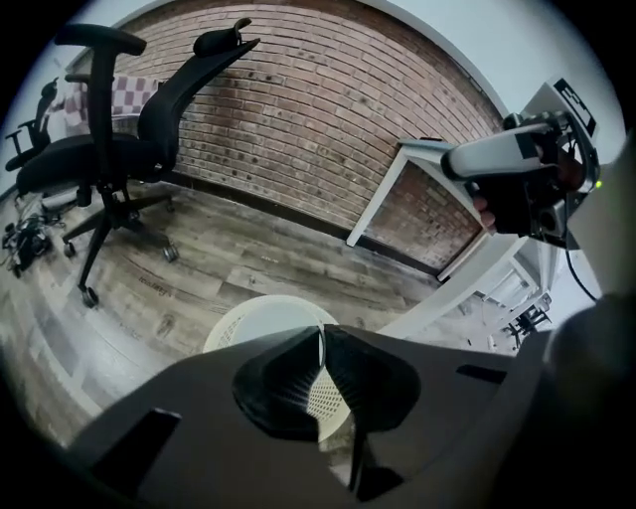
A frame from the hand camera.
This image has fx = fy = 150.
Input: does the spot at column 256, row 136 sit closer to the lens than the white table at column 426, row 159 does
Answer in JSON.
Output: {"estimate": false}
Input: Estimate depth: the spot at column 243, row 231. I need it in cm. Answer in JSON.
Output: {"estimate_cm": 76.6}
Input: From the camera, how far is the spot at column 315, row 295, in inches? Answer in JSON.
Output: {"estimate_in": 25.8}
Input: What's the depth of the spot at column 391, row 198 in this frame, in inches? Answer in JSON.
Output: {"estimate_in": 35.5}
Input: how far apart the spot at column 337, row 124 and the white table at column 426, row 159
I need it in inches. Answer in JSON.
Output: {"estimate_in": 19.1}
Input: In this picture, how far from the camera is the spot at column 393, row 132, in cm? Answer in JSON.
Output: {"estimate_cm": 64.9}
